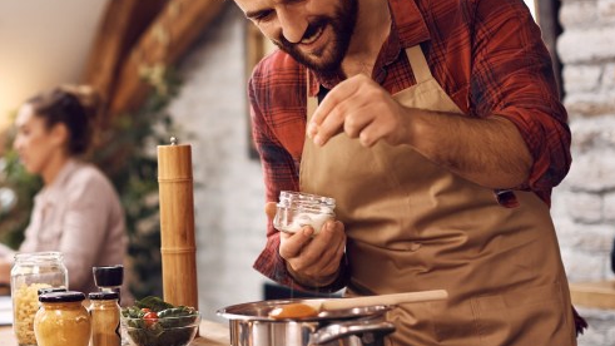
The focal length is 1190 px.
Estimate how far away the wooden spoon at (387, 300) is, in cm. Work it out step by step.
Opposite edges: (315, 306), (449, 295)
Physical span parallel to the image plane ≈ 18.7 cm
Apparent span = √((449 − 315)² + (306 − 295)²) = 134 px
Depth = focal length × physical span ÷ apparent span = 1190 × 18.7 ÷ 134 = 166.1 cm
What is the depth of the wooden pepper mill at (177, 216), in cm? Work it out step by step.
Opposite edges: (173, 144), (181, 305)
Physical span parallel to the image plane ≈ 29.6 cm
Apparent span = √((181 − 173)² + (305 − 144)²) = 161 px
Depth = focal length × physical span ÷ apparent span = 1190 × 29.6 ÷ 161 = 218.8 cm
